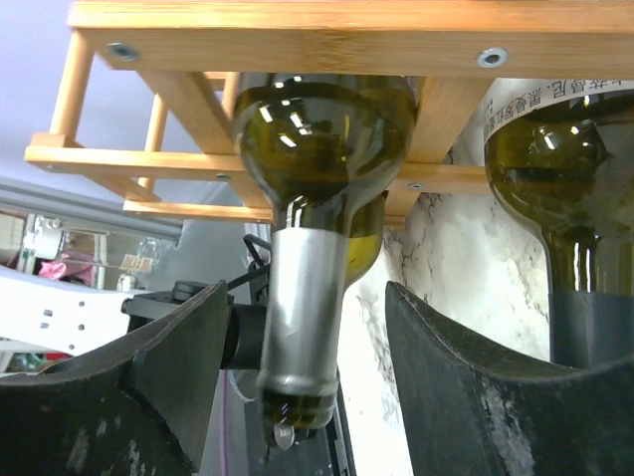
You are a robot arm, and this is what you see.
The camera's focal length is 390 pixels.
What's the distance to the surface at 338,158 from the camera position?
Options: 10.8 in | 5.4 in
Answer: 5.4 in
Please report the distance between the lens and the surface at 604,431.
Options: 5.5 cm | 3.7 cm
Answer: 3.7 cm
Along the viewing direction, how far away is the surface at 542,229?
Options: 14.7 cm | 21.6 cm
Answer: 14.7 cm
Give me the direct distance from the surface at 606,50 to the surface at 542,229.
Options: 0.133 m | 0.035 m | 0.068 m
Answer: 0.068 m
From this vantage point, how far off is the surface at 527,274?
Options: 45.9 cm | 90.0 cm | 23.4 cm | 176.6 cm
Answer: 23.4 cm
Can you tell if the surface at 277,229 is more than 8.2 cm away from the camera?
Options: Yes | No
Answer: Yes
